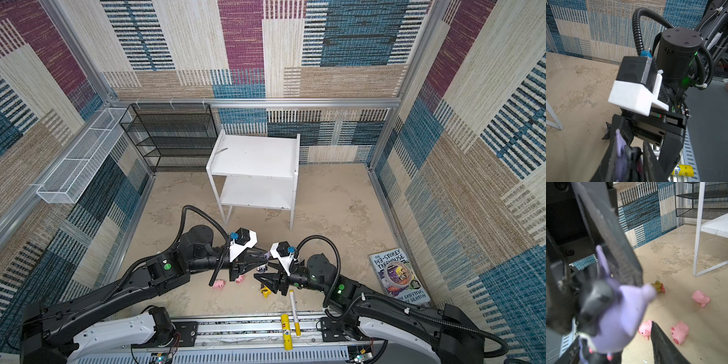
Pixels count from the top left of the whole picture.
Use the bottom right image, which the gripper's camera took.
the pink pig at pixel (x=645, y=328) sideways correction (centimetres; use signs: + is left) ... -6
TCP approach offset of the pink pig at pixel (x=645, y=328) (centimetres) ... 10
